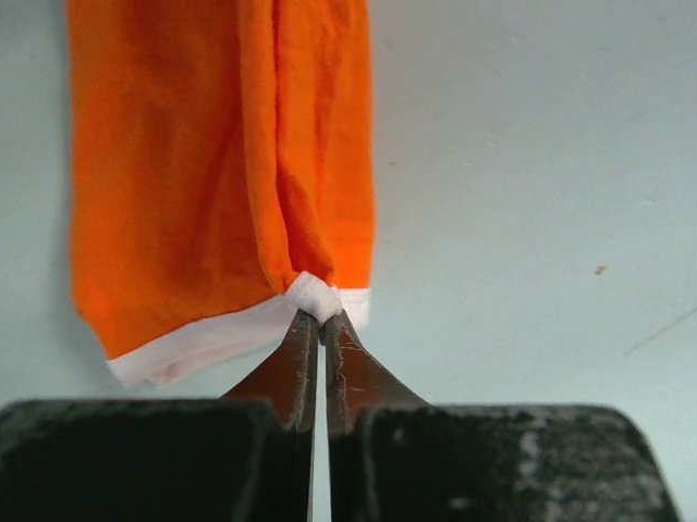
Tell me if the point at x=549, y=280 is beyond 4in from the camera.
yep

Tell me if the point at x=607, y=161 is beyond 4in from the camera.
yep

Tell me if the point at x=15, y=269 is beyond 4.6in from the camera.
yep

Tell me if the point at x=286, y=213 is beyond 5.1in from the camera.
yep

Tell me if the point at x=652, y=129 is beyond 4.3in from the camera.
yep

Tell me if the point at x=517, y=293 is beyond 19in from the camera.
nope

